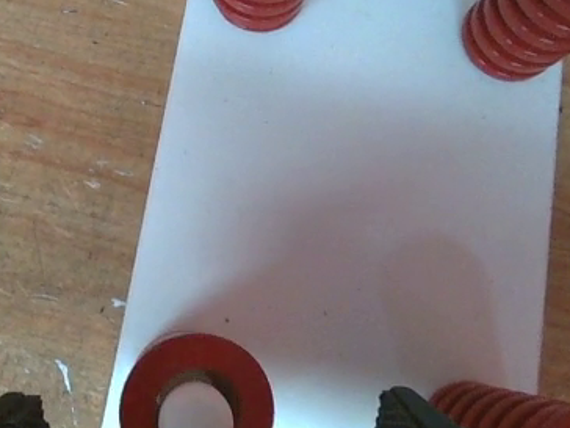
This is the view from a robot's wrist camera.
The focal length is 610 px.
### How far does the white plate at x=368, y=182 lie from the point of view of this shot? (Unit: inches) Just the number.
7.3

### Which of the large red spring at x=196, y=411 or the spot at pixel x=154, y=47 is the shorter distance from the camera?
large red spring at x=196, y=411

### From where this photo was taken, how far away is the spot at pixel x=489, y=35? (Unit: inches) Just the number.
7.1

### Say how far the spot at pixel x=191, y=115 is from the large red spring at x=196, y=411. (Unit: inches) Just the number.
3.7

### Distance of the spot at pixel x=500, y=381 from the lens? (Unit: inches) Just the number.
7.2

